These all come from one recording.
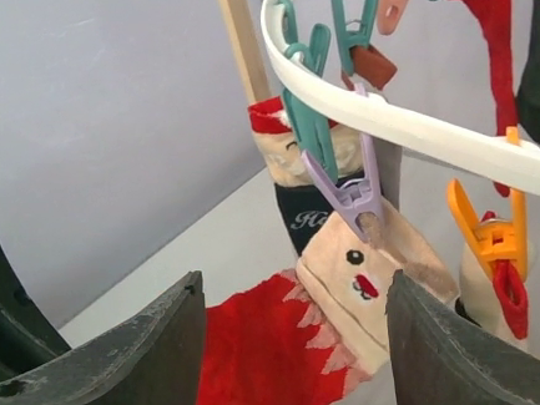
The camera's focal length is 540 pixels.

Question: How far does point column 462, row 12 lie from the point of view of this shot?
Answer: About 716 millimetres

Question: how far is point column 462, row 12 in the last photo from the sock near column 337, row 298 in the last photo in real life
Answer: About 598 millimetres

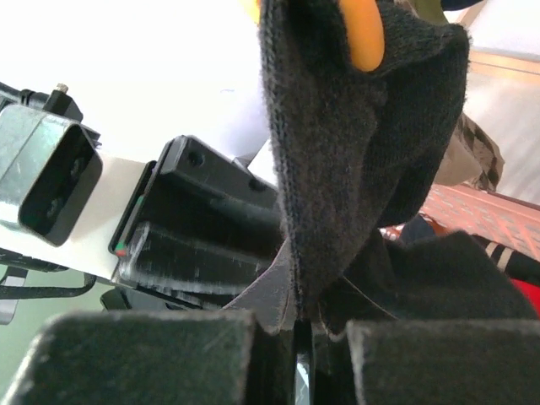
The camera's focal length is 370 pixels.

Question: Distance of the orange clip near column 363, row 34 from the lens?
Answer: About 81 millimetres

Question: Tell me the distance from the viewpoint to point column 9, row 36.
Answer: About 659 millimetres

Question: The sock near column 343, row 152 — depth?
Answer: About 87 millimetres

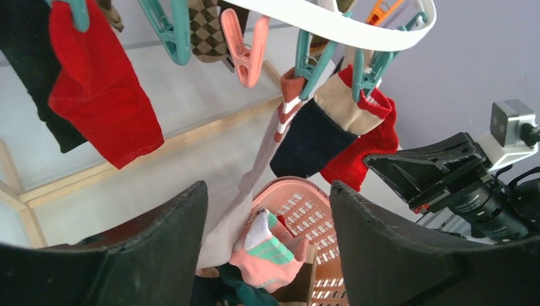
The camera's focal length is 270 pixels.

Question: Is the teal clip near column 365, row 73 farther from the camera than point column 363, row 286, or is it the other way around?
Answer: The teal clip near column 365, row 73

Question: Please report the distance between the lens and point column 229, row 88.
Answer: About 709 millimetres

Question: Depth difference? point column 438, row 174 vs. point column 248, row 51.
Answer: About 113 millimetres

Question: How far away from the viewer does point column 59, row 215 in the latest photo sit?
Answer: About 454 millimetres

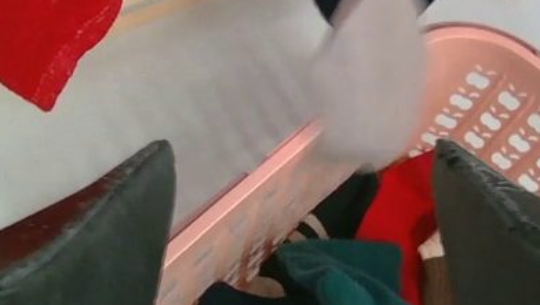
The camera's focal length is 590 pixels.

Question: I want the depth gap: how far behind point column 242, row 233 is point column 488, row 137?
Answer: About 71 millimetres

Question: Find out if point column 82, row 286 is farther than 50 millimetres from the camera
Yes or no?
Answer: Yes

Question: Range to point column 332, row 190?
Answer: About 415 millimetres

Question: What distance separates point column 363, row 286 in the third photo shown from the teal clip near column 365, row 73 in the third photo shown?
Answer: About 195 millimetres

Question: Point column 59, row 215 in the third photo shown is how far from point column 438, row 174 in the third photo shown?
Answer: About 575 millimetres

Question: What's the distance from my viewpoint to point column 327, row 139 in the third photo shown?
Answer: About 339 millimetres

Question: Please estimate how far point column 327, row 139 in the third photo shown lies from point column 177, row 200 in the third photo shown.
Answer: About 253 millimetres

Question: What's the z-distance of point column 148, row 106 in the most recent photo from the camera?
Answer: About 481 millimetres

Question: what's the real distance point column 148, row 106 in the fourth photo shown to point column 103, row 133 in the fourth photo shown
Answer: About 41 millimetres

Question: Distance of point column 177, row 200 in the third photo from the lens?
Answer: About 113 millimetres

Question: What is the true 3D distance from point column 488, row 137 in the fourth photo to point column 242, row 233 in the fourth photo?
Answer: About 180 millimetres

